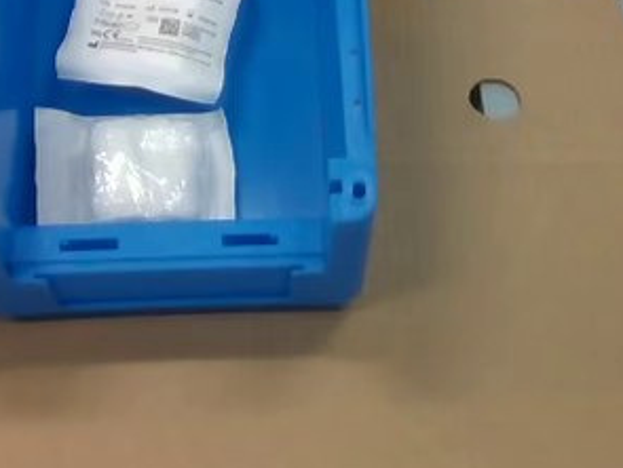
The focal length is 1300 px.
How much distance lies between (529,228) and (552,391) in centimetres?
8.1

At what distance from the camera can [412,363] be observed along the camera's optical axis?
1.740 feet

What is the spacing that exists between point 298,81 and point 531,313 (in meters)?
0.151

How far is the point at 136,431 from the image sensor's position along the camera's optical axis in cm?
51.0

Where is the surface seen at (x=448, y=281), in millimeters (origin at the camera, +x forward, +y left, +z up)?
(554, -59, -20)

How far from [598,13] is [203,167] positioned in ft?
0.759

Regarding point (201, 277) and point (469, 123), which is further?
point (469, 123)

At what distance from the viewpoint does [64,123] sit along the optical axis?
0.561 metres

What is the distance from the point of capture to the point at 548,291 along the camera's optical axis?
21.75 inches

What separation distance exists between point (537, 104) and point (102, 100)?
20.3 cm

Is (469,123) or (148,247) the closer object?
(148,247)

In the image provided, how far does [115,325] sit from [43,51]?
0.446 feet

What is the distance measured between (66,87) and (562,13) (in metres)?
0.249

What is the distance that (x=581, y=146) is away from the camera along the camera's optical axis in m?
0.600

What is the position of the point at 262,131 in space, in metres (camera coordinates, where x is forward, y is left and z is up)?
(0.580, 0.022, 0.046)

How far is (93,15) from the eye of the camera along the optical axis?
1.840 feet

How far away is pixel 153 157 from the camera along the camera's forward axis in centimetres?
54.0

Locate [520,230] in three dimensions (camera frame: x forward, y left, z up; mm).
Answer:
(571, -92, 1)

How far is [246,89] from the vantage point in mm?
590

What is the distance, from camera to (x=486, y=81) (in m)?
0.622
